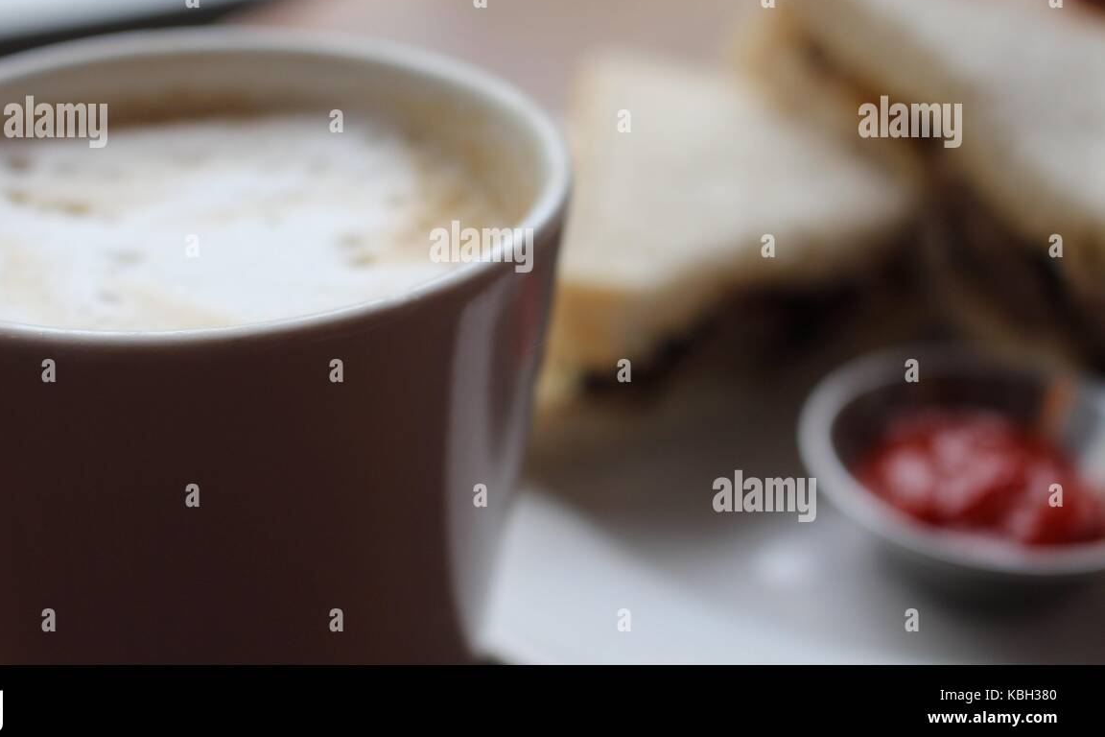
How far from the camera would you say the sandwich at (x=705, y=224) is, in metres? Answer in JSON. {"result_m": 0.455}
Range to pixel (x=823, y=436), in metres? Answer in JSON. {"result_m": 0.410}
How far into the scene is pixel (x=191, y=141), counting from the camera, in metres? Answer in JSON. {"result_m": 0.337}
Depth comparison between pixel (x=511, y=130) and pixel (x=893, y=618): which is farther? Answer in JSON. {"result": "pixel (x=893, y=618)"}
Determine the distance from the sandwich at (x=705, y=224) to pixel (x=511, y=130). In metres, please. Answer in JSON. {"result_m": 0.142}
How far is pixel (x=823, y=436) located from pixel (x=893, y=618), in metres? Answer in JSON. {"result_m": 0.048}
